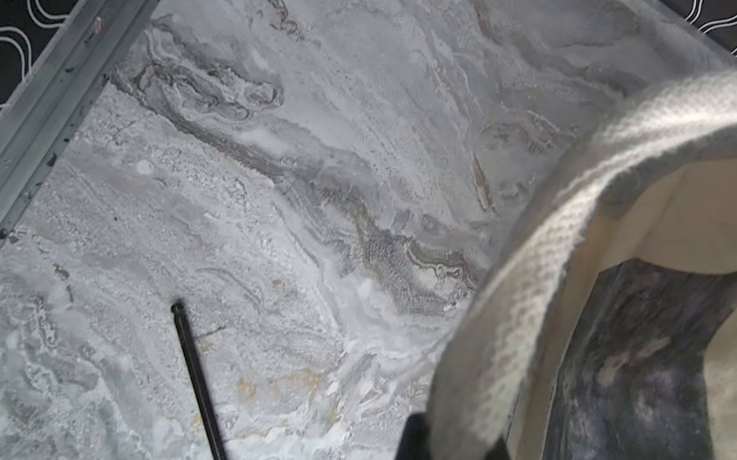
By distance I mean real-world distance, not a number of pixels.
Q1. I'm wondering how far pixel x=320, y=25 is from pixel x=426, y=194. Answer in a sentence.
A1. The actual distance between pixel x=426, y=194 and pixel x=320, y=25 is close to 16.4 centimeters.

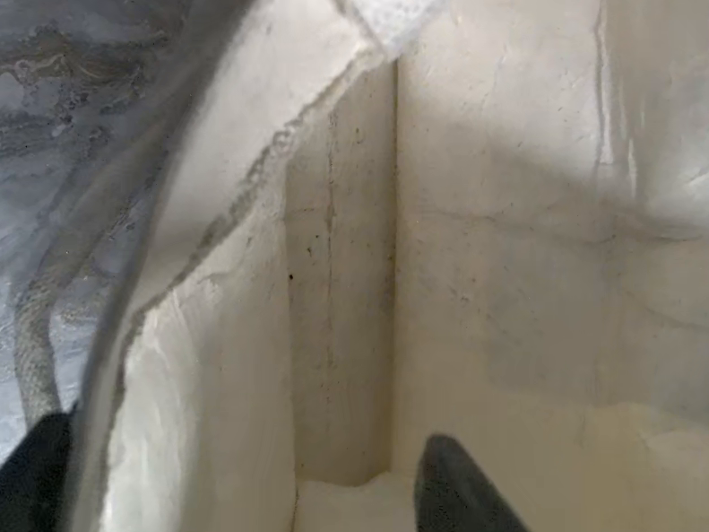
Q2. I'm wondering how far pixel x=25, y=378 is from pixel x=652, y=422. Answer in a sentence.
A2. The actual distance between pixel x=652, y=422 and pixel x=25, y=378 is close to 28.9 centimeters.

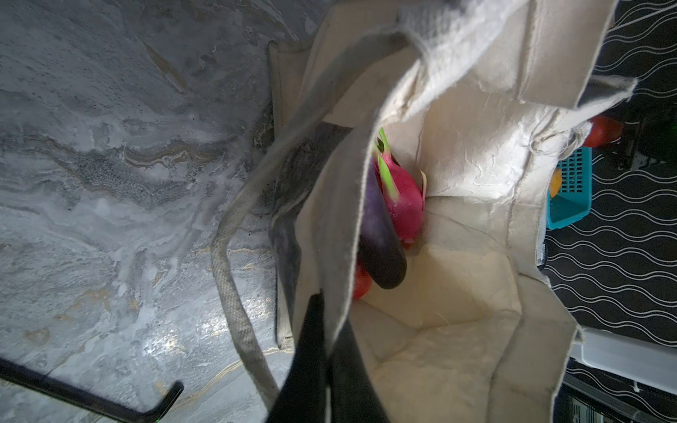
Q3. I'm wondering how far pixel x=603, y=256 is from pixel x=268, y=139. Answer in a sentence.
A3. The actual distance between pixel x=268, y=139 and pixel x=603, y=256 is close to 82.2 centimeters.

